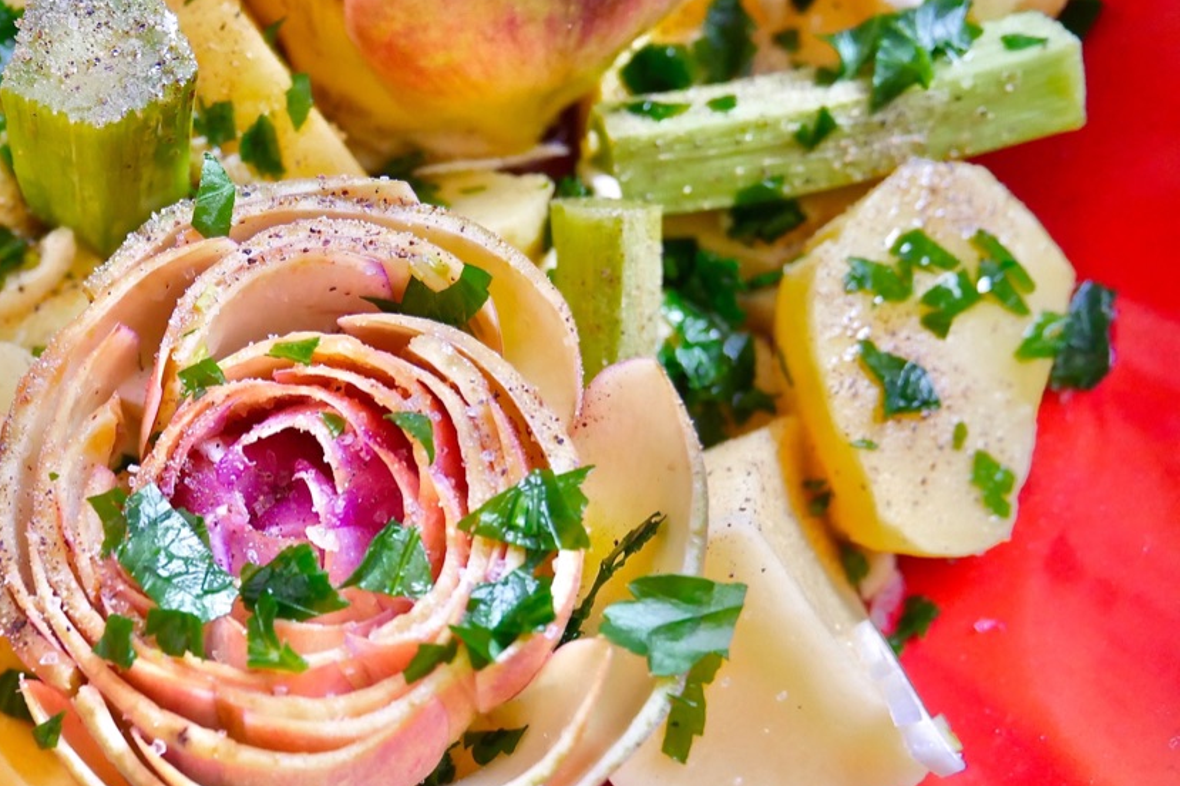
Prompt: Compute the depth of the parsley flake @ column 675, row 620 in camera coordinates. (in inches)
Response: 7.2

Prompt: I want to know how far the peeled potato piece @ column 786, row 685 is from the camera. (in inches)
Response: 7.7

